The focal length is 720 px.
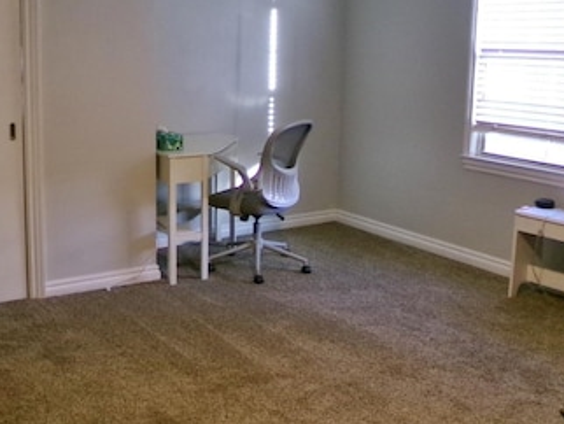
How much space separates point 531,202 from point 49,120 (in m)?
2.91

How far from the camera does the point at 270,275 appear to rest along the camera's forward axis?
180 inches

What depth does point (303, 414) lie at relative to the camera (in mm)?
2900

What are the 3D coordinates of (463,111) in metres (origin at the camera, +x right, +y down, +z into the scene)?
(1.20, -0.68, 4.86)

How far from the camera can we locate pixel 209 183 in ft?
14.8

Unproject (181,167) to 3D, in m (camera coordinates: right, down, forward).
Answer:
(-0.60, -0.27, 4.25)

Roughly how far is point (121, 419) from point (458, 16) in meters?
3.40

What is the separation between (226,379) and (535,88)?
102 inches

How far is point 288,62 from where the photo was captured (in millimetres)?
5403

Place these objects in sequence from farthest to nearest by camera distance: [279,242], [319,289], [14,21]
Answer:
[279,242], [319,289], [14,21]

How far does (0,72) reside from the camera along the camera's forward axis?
3.71 metres

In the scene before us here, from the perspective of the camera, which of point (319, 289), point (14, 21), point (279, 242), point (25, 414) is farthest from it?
point (279, 242)

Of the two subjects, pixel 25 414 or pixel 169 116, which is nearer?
pixel 25 414

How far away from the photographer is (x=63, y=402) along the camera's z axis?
2.91 meters

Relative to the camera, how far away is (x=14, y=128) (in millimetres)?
3805

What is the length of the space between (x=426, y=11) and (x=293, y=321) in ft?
8.09

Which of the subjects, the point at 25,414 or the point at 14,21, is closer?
the point at 25,414

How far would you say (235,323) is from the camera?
3.79m

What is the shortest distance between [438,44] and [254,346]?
2588 mm

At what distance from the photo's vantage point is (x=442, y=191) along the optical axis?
5.07 metres

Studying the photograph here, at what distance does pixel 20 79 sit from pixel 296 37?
7.64ft

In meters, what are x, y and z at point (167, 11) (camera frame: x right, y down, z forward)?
(-0.77, -1.35, 4.70)

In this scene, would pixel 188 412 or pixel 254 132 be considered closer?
pixel 188 412
